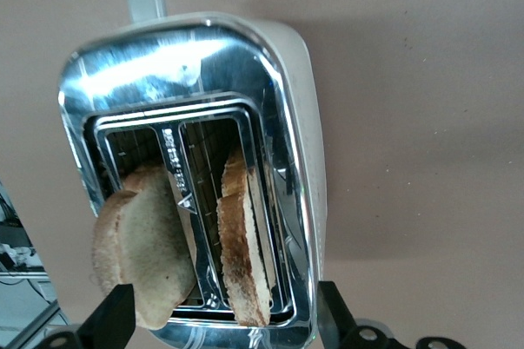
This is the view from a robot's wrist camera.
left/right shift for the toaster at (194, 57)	Left 1.8 cm
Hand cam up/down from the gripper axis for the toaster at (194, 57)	Up
